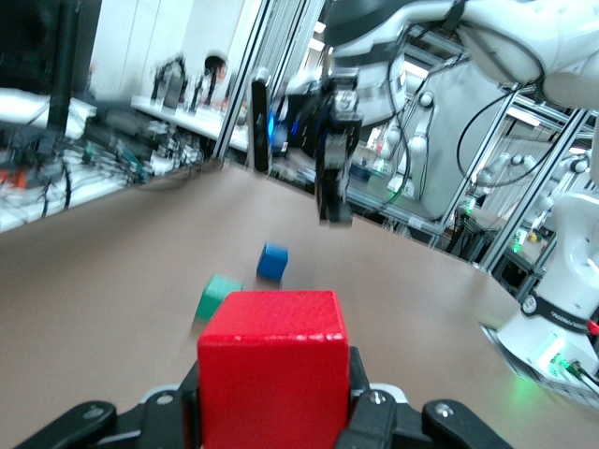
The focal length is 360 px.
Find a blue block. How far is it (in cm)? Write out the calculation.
Position in the image: (273, 259)
Opposite edges: (267, 278), (278, 245)
Size in pixels = sqrt((278 - 267)**2 + (278 - 245)**2) = 35 px
Actual size ~ 6.9 cm
Distance = focal length * actual size / size in pixels = 360 * 6.9 / 35 = 71.0 cm
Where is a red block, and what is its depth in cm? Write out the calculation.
Position in the image: (273, 348)
Opposite edges: (199, 369), (348, 369)
Size in pixels = 348 - 199 = 149 px
Actual size ~ 4.7 cm
Distance = focal length * actual size / size in pixels = 360 * 4.7 / 149 = 11.4 cm
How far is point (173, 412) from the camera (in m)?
0.11
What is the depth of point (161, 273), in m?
0.60
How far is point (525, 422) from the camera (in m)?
0.60
